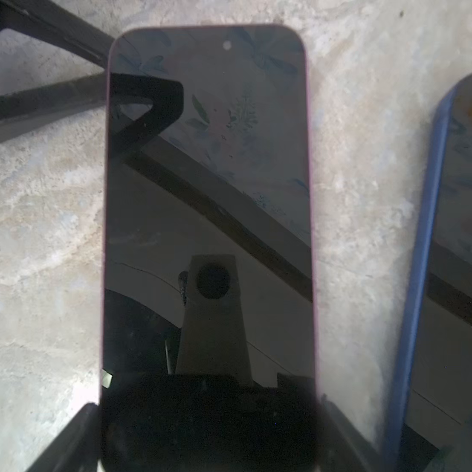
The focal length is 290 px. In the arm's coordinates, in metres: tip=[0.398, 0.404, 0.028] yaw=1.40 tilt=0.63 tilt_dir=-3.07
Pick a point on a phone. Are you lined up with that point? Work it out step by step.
Phone: at (210, 416)
Spot straight below the gripper: (203, 420)
Error right in the image: about 0.004 m
Error up in the image: about 0.003 m
Image right, in the arm's axes = (cos(yaw), sin(yaw)) = (cos(1.40), sin(1.40)) = (0.170, 0.985)
Image up, in the arm's axes = (-sin(yaw), cos(yaw)) = (-0.985, 0.170)
Move = error right * image right + error up * image up = 0.004 * (0.170, 0.985) + 0.003 * (-0.985, 0.170) = (-0.002, 0.004) m
Goal = tip + move = (0.398, 0.404) + (-0.002, 0.004) = (0.396, 0.408) m
Distance to move = sqrt((-0.002)^2 + 0.004^2) = 0.004 m
Lined up (within 0.02 m)? 0.004 < 0.02, so yes
